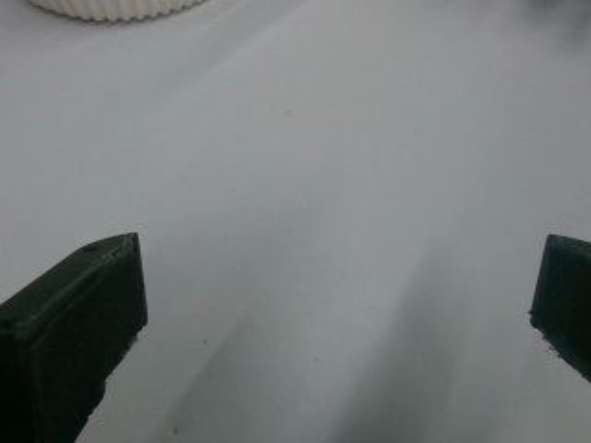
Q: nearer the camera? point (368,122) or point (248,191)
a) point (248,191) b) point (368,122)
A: a)
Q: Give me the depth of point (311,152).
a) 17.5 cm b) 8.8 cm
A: a)
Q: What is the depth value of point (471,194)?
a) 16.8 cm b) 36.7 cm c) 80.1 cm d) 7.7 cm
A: a)
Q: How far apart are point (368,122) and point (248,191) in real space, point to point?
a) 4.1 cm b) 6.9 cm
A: b)
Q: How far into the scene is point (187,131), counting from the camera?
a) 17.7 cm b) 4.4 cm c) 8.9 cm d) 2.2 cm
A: a)
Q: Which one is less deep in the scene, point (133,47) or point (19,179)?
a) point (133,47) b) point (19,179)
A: b)
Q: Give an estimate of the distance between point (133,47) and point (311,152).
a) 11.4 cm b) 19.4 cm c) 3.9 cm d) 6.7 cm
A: a)
